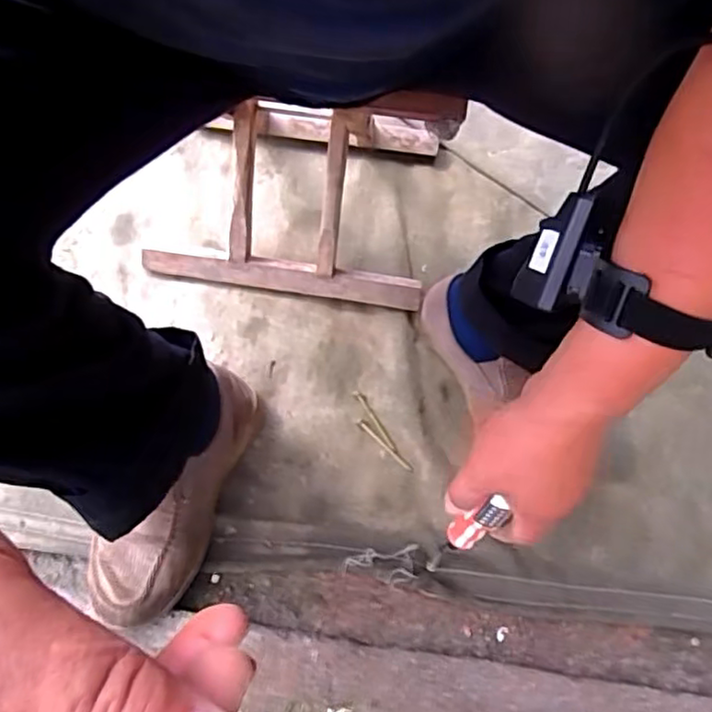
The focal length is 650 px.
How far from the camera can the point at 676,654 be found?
1.878 ft

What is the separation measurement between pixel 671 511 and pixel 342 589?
34.4 cm

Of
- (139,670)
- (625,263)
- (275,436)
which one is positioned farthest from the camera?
(275,436)

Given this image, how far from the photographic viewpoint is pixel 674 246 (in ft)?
1.01

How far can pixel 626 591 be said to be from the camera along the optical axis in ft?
1.95

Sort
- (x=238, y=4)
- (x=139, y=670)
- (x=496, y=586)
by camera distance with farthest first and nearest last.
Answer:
(x=496, y=586)
(x=238, y=4)
(x=139, y=670)

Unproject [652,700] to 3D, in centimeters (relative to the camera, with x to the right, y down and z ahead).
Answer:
(24.2, 28.1, 53.0)

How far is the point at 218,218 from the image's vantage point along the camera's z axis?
0.80 m

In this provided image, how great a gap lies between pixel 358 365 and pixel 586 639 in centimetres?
34.6

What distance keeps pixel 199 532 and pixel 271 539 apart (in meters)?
0.07

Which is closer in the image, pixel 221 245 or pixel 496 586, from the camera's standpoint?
pixel 496 586

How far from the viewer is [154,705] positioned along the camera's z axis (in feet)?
0.40

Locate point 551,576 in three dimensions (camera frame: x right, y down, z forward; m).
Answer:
(0.184, 0.207, 0.611)

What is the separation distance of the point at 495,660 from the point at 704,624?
0.20 meters

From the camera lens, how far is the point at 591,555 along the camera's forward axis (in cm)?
62.5

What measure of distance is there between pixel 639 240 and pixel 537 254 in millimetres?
67

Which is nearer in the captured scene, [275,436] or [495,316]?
[495,316]

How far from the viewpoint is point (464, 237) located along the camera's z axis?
791 mm

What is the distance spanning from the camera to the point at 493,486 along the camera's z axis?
1.351ft

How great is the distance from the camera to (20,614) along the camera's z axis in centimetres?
11.8

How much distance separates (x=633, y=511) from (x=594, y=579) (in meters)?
0.09

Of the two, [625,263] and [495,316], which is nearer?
[625,263]

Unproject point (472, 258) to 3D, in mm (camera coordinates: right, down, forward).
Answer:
(141, -119, 788)
